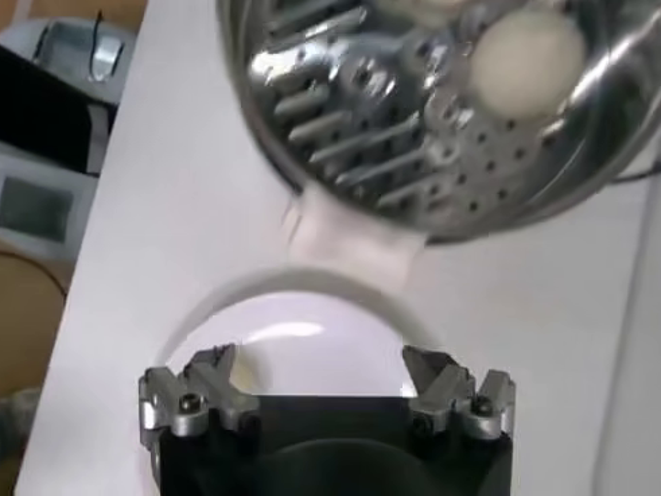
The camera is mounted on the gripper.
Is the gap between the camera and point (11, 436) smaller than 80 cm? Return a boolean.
False
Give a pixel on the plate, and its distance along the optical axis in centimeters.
(308, 330), 46.2 cm
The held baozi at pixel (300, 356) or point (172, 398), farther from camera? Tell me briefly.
The camera can't see the held baozi from here.
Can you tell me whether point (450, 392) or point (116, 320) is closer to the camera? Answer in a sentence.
For point (450, 392) versus point (116, 320), closer to the camera is point (450, 392).
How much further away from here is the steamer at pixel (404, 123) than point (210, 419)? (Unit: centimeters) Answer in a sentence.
The additional distance from the camera to the steamer at pixel (404, 123), beyond point (210, 419), is 20.2 cm.
